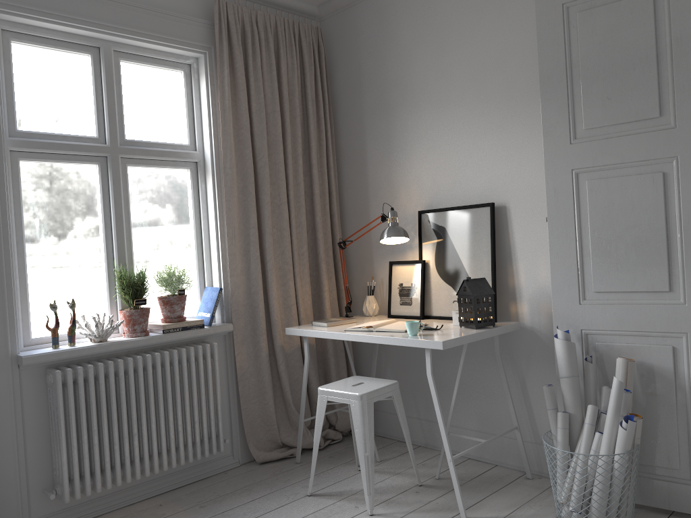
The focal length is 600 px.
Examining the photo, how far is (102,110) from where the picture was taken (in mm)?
3068

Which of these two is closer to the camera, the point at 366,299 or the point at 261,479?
the point at 261,479

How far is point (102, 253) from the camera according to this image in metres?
3.07

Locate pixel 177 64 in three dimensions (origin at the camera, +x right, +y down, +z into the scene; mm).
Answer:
(-948, -1085, 3371)

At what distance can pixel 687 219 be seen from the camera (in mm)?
2410

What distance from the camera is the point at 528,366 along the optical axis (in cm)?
303

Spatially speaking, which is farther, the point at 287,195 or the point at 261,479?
the point at 287,195

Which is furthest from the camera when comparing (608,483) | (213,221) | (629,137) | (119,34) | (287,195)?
(287,195)

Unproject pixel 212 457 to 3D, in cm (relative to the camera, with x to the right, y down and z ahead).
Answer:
(-74, 112, 334)

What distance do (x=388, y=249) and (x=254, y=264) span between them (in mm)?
833

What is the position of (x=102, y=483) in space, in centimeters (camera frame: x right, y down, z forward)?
(-115, 107, 283)

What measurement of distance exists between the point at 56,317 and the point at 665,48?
2904 mm

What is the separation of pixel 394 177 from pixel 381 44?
811 mm

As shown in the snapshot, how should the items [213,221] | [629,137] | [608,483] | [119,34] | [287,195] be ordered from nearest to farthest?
[608,483] → [629,137] → [119,34] → [213,221] → [287,195]

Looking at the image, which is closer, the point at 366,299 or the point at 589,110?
the point at 589,110

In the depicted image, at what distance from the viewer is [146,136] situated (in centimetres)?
325

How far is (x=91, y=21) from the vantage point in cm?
293

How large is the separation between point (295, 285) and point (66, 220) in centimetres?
131

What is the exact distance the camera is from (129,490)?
300cm

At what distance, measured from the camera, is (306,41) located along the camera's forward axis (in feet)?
12.4

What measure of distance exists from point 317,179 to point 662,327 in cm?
209

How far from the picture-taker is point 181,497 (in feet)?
9.90

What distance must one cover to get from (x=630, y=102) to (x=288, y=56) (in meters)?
2.04
